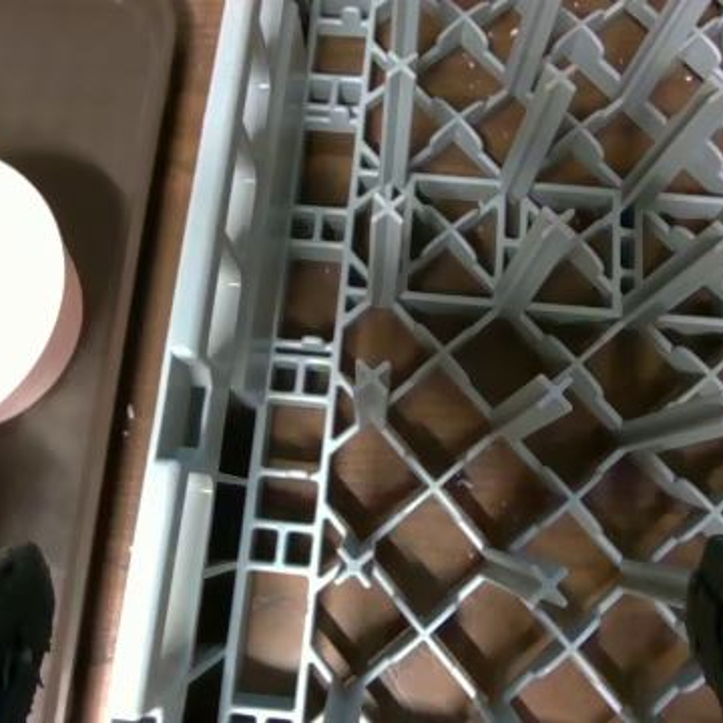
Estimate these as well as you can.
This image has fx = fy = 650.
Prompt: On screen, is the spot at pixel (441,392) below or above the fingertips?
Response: The spot at pixel (441,392) appears above the fingertips in the picture.

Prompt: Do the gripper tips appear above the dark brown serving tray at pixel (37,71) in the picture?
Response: No.

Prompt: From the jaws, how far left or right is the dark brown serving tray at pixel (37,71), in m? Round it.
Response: Best guess: 0.16 m to the left.

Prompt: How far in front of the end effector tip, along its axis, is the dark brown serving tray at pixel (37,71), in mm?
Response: 276 mm.

